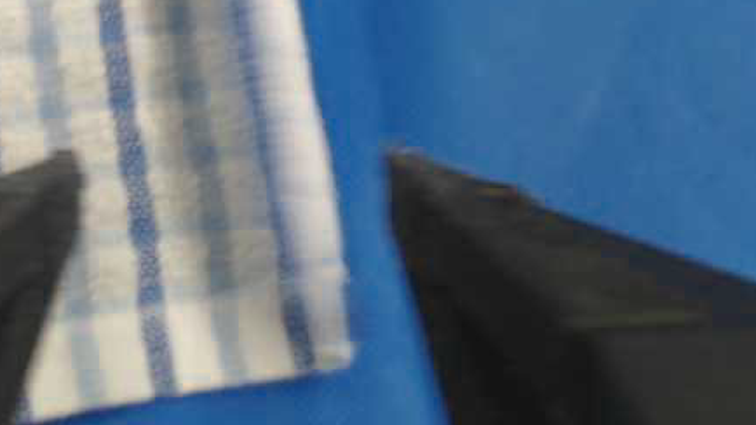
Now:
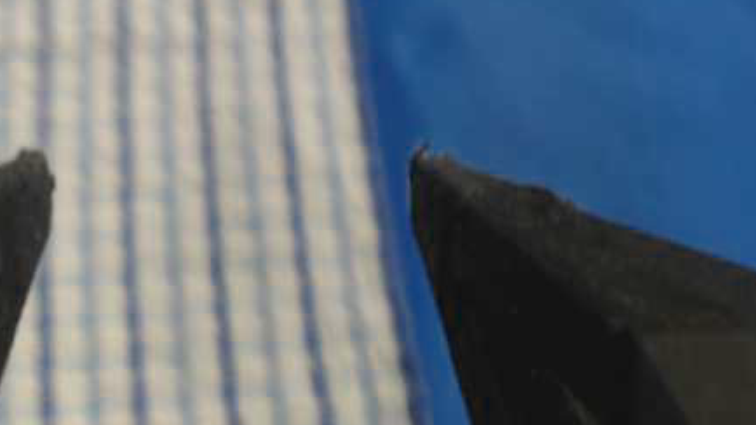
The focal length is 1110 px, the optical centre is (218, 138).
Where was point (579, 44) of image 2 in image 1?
out of view
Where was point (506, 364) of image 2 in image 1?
on the gripper
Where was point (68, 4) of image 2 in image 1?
out of view
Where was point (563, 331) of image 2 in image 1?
on the gripper
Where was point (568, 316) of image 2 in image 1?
on the gripper
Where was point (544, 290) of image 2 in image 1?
on the gripper
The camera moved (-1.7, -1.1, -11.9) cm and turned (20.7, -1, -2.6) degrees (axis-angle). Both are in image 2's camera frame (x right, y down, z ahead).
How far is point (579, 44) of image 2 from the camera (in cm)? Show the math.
Same point in image 1: out of view, so can't triangulate
Depth ≈ 37.8 cm
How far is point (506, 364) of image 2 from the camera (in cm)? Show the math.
Same point in image 1: it moves with the camera, so can't triangulate
Depth ≈ 13.4 cm
